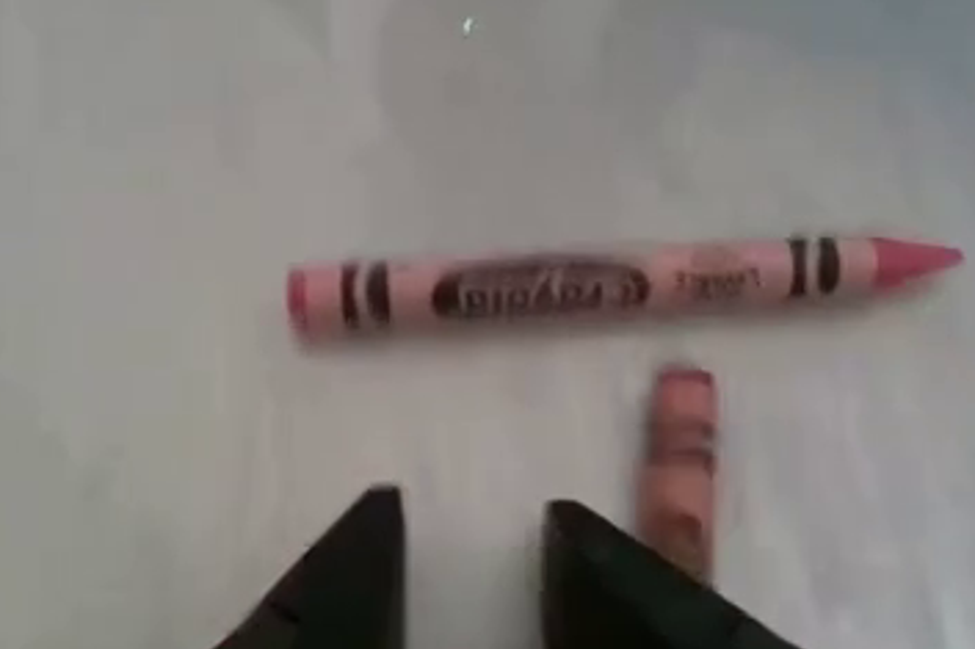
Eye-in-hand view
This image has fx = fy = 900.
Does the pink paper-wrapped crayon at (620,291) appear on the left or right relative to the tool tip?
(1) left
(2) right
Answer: 2
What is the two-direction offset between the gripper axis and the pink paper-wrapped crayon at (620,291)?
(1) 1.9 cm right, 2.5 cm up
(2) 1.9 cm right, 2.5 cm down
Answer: 1
